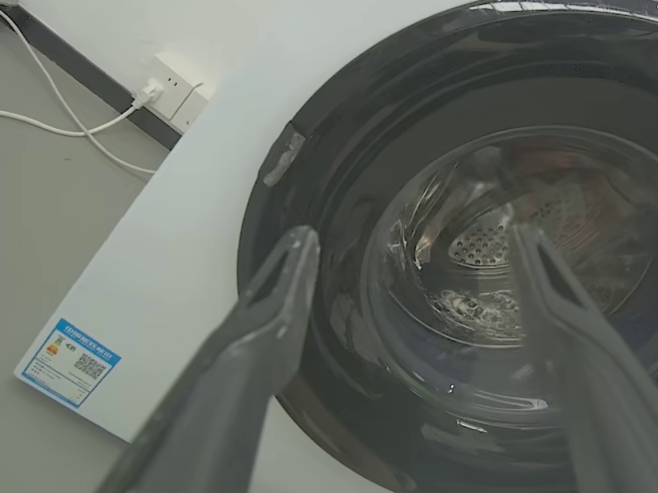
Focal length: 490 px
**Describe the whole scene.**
A white front-loading washing machine with a round, dark-rimmed glass door fills much of the tilted view, and a blue and white label with a QR code is stuck near one corner. Two grey gripper fingers reach in from the bottom of the frame. At the upper left, a white plug and cable are connected at a white wall outlet above a grey floor.

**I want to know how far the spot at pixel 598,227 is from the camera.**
40.9 cm.

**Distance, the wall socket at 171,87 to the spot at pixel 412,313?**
79.7 cm.

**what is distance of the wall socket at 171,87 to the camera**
105.7 cm.

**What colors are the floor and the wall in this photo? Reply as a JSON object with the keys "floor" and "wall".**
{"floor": "grey", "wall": "white"}

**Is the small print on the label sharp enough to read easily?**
No, the small print is too blurry to read easily.

